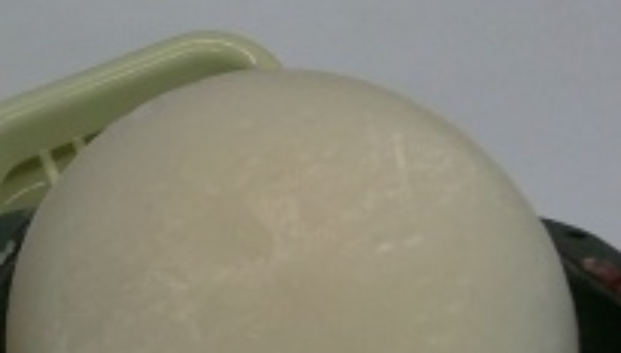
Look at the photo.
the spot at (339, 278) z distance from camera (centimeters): 6.8
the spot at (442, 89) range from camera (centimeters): 20.7
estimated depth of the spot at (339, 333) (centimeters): 6.6
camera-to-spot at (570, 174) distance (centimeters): 19.9
